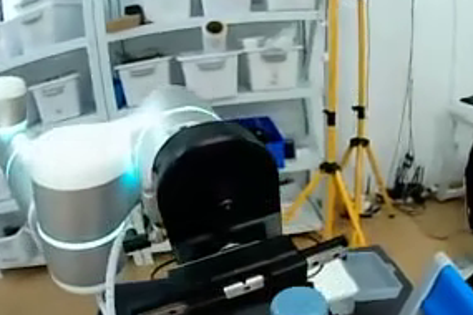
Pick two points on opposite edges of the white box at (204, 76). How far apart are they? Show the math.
True size ~ 24.9 cm
Endpoints: (184, 78), (236, 74)
Size in pixels = sqrt((236 - 184)**2 + (78 - 74)**2) = 52 px
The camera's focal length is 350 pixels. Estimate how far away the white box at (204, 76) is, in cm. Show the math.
Depth = focal length * true size / size in pixels = 350 * 24.9 / 52 = 167.6 cm
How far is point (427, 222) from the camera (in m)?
2.365
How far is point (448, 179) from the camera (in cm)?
279.8
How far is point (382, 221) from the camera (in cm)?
242.7
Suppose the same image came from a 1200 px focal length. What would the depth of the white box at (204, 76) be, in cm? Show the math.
Depth = focal length * true size / size in pixels = 1200 * 24.9 / 52 = 574.6 cm
